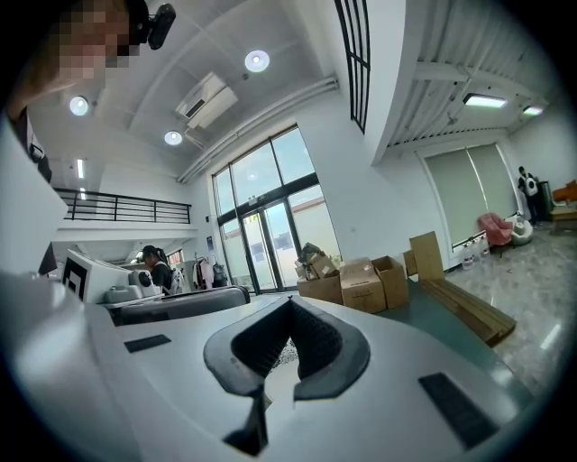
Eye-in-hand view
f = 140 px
Depth reading at the spot at pixel (x=414, y=235), in centimetres? Tell me briefly.
It's roughly 210 centimeters from the lens.
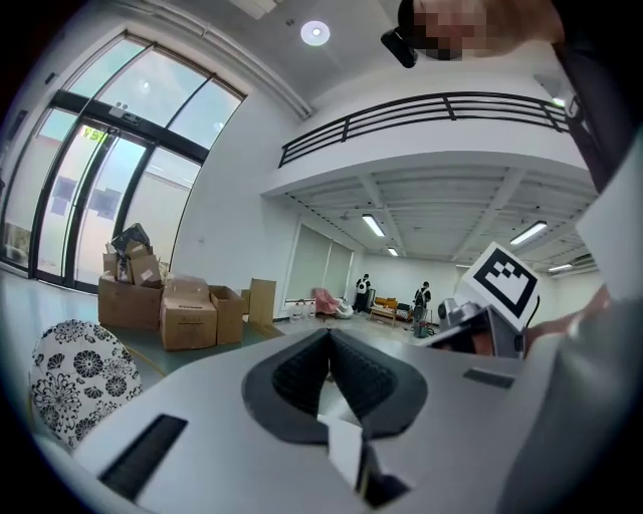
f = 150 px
Depth reading at the spot at pixel (x=319, y=226), in centimetres? Tell me briefly.
It's roughly 434 centimeters from the lens.
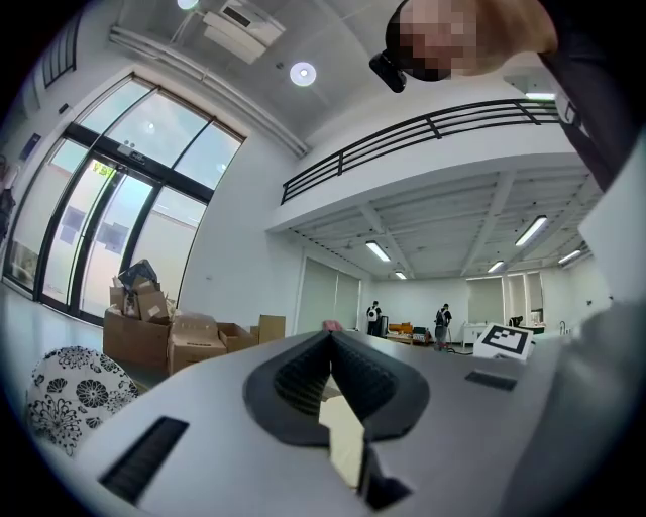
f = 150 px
Depth reading at the spot at pixel (x=294, y=331), in centimetres? Tell me briefly.
It's roughly 319 centimeters from the lens.
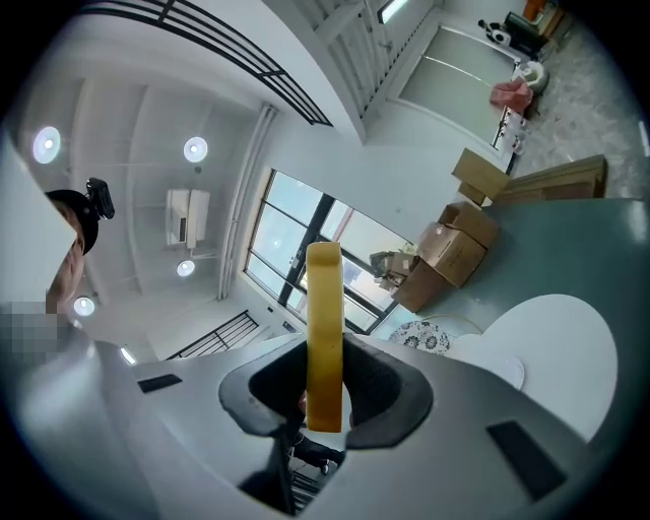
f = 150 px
Depth reading at the spot at pixel (x=423, y=275), in centimetres? Tell me briefly.
It's roughly 203 centimeters from the lens.
